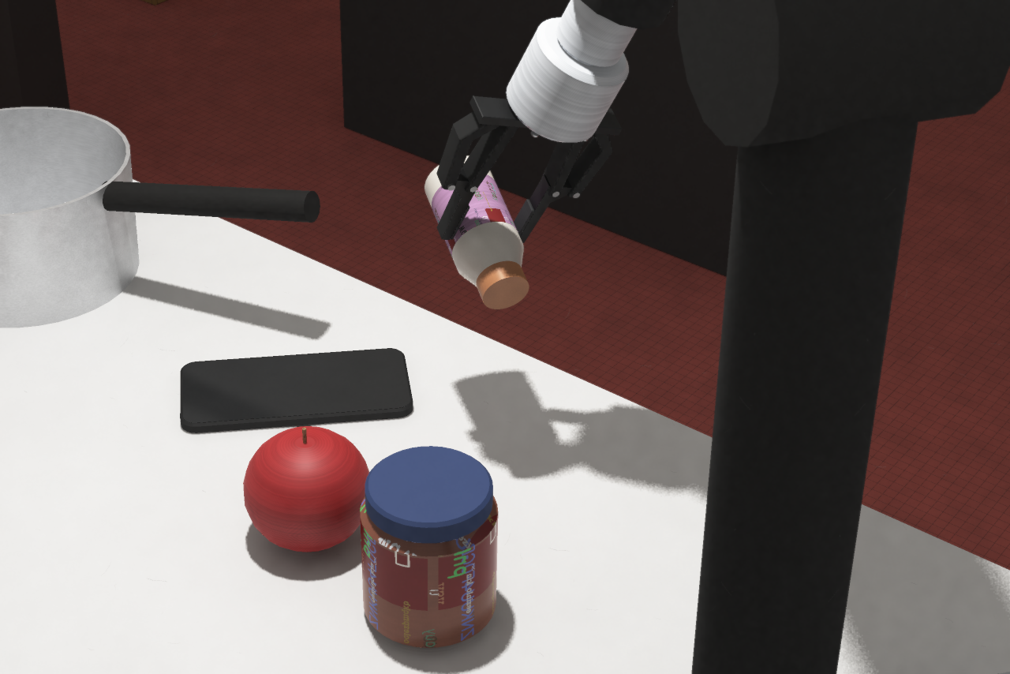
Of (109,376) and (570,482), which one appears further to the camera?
(109,376)

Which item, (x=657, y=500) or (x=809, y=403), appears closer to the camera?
(x=809, y=403)

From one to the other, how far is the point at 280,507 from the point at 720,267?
170.1 cm

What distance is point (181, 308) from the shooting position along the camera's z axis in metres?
1.290

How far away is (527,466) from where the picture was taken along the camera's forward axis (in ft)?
3.751

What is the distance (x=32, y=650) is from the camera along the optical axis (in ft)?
3.260

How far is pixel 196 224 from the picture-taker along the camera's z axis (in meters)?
1.393

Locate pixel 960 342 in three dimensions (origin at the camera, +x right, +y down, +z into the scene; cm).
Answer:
(66.1, 0.9, 251.9)

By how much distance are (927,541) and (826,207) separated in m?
0.531

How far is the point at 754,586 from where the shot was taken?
0.705 metres

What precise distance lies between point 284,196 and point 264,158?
1.783 metres

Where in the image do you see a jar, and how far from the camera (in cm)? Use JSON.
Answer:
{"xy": [429, 547], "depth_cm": 95.6}

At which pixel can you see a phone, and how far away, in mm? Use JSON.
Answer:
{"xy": [294, 390], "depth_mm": 1194}

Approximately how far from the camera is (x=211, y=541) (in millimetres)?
1075

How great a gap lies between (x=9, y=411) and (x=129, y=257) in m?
0.176

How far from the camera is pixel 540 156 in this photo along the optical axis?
277.8 centimetres

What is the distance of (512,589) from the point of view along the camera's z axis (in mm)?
1044

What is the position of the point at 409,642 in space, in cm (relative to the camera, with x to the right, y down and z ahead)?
(-5.5, 17.4, 99.3)

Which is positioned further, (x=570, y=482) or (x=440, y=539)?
(x=570, y=482)
